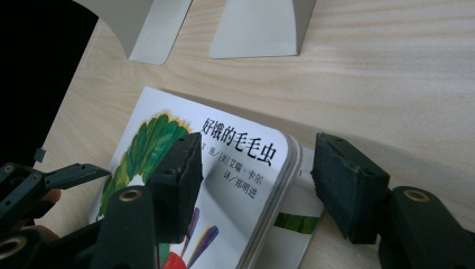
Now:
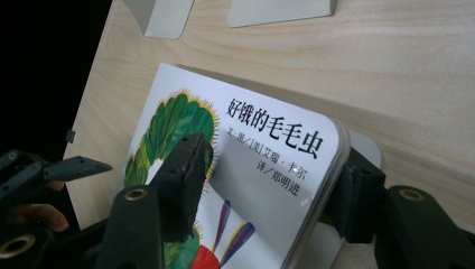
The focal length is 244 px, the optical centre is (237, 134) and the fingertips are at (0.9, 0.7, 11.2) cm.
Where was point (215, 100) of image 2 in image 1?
[192, 119]
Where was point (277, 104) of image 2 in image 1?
[243, 122]
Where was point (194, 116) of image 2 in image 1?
[173, 134]
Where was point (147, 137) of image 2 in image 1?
[128, 154]
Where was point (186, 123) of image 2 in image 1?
[165, 141]
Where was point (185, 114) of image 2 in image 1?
[165, 133]
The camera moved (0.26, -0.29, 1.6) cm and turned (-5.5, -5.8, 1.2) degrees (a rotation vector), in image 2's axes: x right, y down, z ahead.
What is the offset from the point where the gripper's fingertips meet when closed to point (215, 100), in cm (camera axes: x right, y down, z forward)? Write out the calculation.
In image 1: (192, 119)
Lens distortion: small
Without the rotation = (192, 119) rotated by (5.5, 5.8, -1.2) degrees = (216, 96)
Shift in y = 96 − 100 = -4 px, too small to triangulate
Depth ≈ 12.7 cm
Right of the camera = (x − centre x) × depth / focal length = (215 − 237) × 12.7 / 244 = -1.1 cm
Down from the camera = (y − centre y) × depth / focal length = (100 − 134) × 12.7 / 244 = -1.8 cm
Offset = (right, down, depth) − fingertips = (-1.1, -1.8, 12.7) − (0.9, 0.7, 11.2) = (-2.0, -2.5, 1.5) cm
Is that point where the fingertips would close? no
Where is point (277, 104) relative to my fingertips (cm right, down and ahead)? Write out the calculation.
In image 1: (243, 122)
Lens distortion: small
Without the rotation = (243, 122) rotated by (5.5, 5.8, -1.2) degrees = (268, 98)
Shift in x = 268 − 277 = -9 px, too small to triangulate
Depth ≈ 8.8 cm
Right of the camera = (x − centre x) × depth / focal length = (277 − 237) × 8.8 / 244 = 1.4 cm
Down from the camera = (y − centre y) × depth / focal length = (104 − 134) × 8.8 / 244 = -1.1 cm
Offset = (right, down, depth) − fingertips = (1.4, -1.1, 8.8) − (0.9, 0.7, 11.2) = (0.5, -1.8, -2.4) cm
Is that point where the fingertips would close? no
